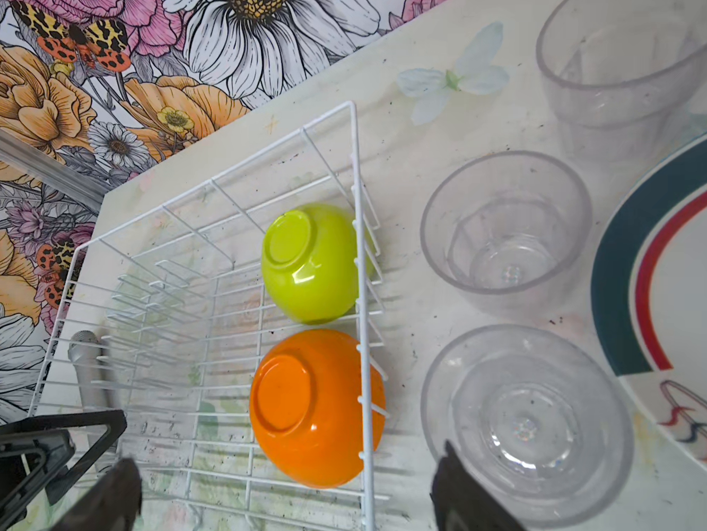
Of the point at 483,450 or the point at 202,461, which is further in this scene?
the point at 202,461

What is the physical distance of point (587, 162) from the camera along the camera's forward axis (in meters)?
0.304

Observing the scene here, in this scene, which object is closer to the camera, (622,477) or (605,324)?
(622,477)

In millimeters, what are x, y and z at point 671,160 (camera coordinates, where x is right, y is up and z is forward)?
(173, 55, 241)

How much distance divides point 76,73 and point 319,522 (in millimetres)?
682

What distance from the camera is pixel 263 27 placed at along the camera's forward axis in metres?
0.469

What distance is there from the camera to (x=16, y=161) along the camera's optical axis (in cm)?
63.3

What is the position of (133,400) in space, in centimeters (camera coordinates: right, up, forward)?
(-31.0, -17.9, 44.9)

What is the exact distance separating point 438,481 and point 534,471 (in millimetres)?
193

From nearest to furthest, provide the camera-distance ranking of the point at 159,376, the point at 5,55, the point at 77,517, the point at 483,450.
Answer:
the point at 77,517 → the point at 483,450 → the point at 159,376 → the point at 5,55

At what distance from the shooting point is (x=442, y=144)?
1.210ft

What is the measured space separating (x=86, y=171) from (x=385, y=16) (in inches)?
27.64

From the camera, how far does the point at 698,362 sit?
8.52 inches

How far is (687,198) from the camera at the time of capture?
24.0cm

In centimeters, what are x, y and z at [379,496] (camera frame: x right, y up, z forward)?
(1.7, -16.4, 27.6)

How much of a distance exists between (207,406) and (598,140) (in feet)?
1.352

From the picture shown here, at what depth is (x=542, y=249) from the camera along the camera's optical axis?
291 mm

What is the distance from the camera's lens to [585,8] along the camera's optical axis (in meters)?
0.259

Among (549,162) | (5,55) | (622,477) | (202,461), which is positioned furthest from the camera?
(5,55)

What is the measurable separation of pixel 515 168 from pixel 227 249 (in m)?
0.353

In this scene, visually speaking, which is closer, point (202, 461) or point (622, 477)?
point (622, 477)

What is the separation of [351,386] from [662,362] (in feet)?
0.543

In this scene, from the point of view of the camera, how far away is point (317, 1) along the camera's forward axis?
1.467 feet
